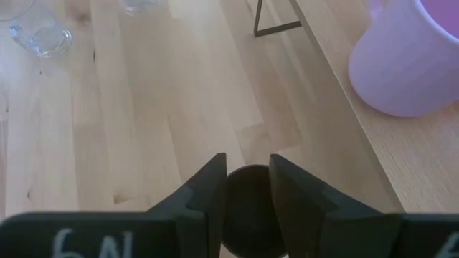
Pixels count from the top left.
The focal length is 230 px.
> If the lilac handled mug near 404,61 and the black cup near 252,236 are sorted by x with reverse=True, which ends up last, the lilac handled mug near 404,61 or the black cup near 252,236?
The black cup
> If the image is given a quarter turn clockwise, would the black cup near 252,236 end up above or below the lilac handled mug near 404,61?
Above
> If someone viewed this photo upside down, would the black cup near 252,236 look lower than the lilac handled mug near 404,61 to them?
No
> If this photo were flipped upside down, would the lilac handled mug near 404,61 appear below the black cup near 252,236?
Yes
